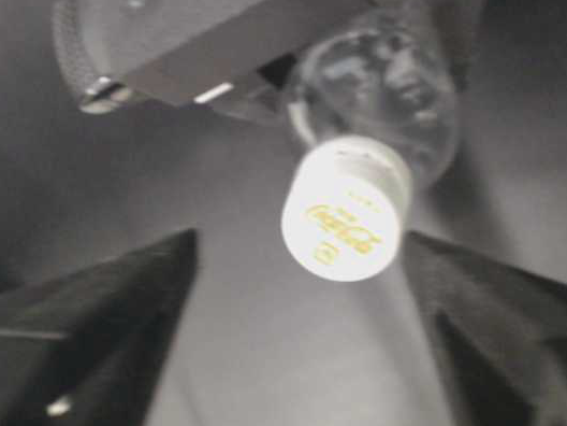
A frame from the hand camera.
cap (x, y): x=348, y=208
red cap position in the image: Red cap not visible.
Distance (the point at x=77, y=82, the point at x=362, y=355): 309 mm.
